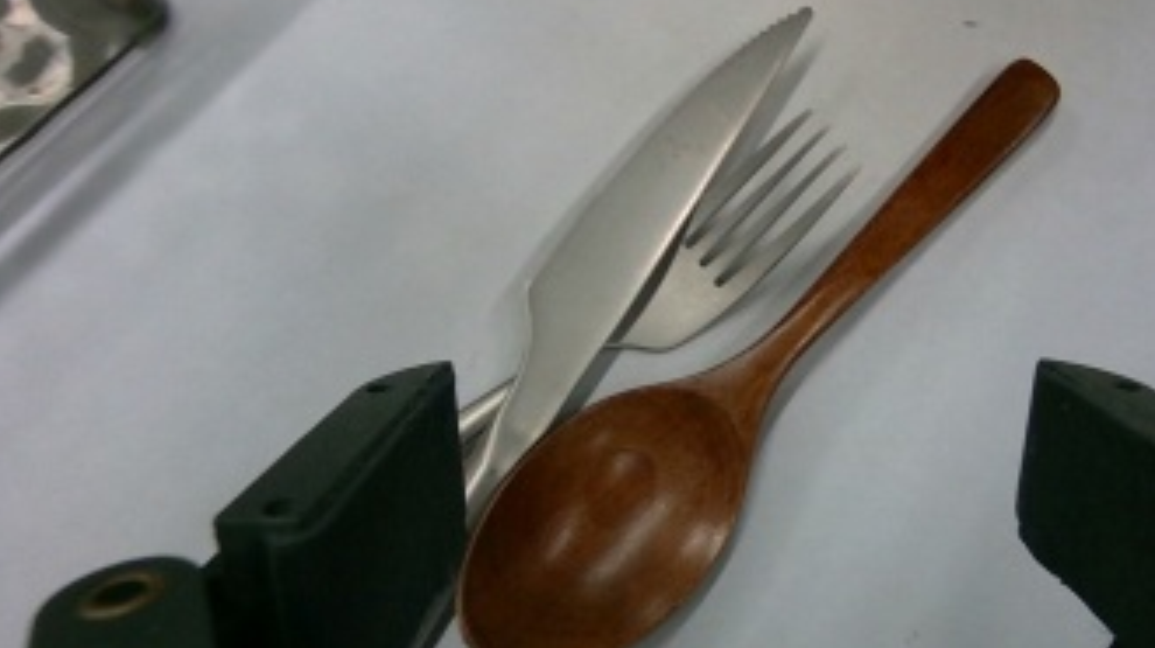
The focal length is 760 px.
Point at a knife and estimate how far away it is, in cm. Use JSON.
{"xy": [642, 229], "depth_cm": 16.8}
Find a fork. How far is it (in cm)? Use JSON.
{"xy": [736, 246], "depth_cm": 17.4}
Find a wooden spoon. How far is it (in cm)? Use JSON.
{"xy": [642, 499], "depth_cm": 15.1}
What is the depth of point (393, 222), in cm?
17.6
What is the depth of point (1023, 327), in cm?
17.5
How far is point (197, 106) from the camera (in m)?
0.182
